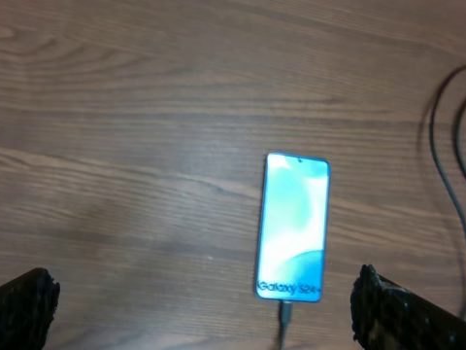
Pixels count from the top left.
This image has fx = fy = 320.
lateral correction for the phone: right
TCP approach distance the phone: 23 centimetres
